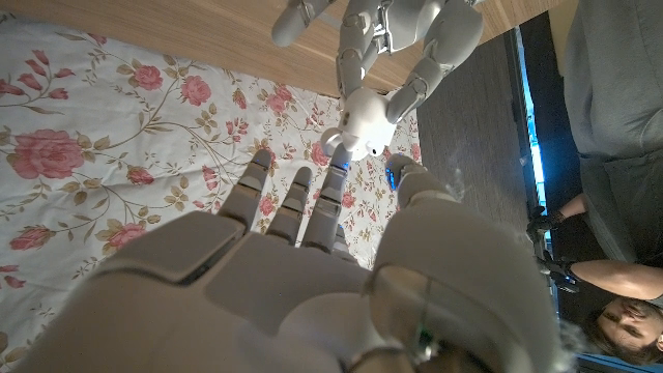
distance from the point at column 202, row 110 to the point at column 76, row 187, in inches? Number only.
10.5
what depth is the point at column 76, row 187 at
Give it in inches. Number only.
16.4
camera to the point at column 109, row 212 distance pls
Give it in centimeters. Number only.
43.8
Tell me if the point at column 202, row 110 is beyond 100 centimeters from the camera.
nope
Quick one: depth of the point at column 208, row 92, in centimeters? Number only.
56.5
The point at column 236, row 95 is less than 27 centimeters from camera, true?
nope
